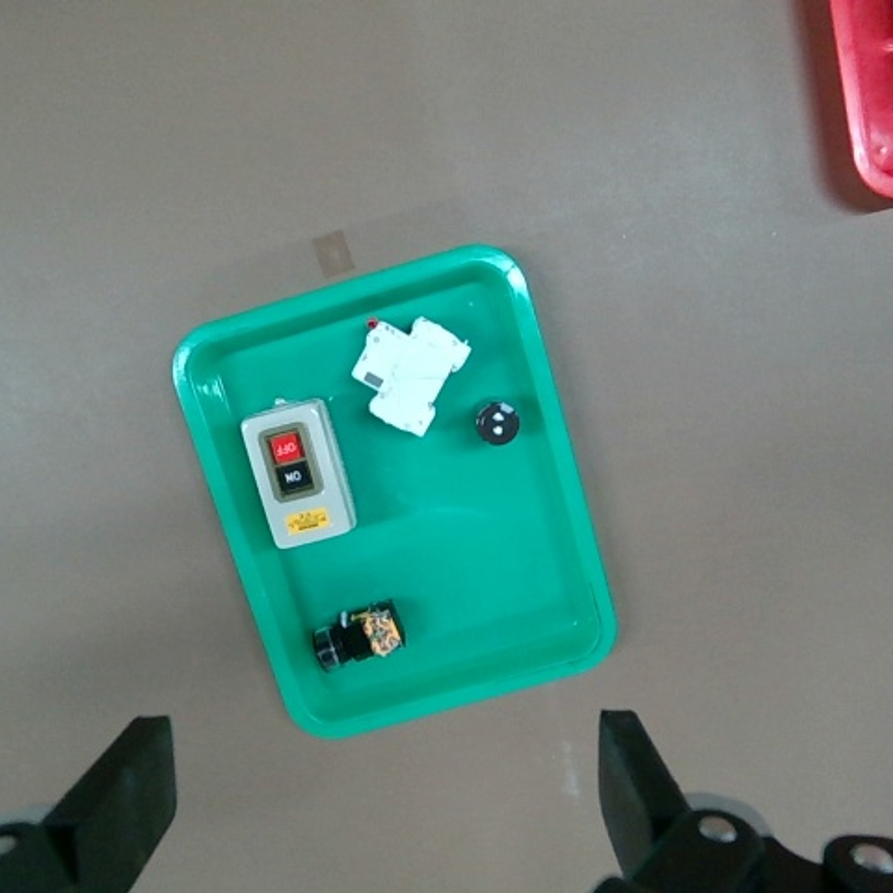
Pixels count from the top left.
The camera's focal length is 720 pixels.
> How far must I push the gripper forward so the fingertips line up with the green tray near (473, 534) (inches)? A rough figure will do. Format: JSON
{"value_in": 16}
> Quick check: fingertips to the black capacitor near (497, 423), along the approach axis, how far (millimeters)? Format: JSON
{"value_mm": 342}
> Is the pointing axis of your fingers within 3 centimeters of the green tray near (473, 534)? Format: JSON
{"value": false}
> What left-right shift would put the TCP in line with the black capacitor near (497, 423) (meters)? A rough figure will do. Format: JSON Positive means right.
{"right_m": 0.05}
